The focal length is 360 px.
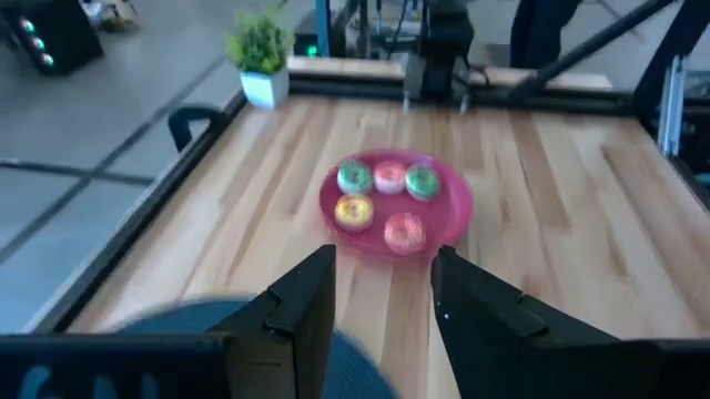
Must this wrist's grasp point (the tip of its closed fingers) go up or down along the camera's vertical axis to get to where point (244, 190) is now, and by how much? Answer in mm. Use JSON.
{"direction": "up", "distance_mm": 41}

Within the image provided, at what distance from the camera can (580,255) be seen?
46.2 cm

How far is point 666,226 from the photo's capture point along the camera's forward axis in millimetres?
496

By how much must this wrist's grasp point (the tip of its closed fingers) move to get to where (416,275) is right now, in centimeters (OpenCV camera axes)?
(6.3, 7.0, 33.6)

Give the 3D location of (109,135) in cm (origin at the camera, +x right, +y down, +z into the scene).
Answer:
(-163.0, -44.6, 233.1)

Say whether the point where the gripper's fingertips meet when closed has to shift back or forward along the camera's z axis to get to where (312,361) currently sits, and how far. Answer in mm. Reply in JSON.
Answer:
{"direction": "back", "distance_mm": 38}

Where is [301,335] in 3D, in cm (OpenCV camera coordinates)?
(-1.0, 2.3, 6.1)

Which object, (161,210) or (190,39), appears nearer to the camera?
(161,210)

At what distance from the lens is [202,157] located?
25.15 inches

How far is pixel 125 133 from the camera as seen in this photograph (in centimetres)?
234.7

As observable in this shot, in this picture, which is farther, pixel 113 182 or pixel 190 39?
pixel 190 39

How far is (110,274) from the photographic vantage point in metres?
0.46

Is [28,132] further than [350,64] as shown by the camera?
Yes

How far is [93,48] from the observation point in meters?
3.11

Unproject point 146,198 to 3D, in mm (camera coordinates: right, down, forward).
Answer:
(-322, -7, 545)

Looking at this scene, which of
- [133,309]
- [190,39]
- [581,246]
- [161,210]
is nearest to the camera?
[133,309]

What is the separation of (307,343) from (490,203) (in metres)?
0.51

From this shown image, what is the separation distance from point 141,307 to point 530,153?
63.2cm

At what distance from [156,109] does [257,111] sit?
226.6cm

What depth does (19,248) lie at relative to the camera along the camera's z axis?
171.4 cm

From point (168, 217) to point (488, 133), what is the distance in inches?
22.41

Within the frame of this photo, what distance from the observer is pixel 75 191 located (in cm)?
200.6

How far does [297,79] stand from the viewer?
0.82 meters

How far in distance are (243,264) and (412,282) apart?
0.22 metres

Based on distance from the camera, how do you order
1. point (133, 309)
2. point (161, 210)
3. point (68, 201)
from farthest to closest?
point (68, 201), point (161, 210), point (133, 309)

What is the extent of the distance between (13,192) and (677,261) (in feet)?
9.23

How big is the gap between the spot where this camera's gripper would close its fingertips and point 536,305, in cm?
4.7
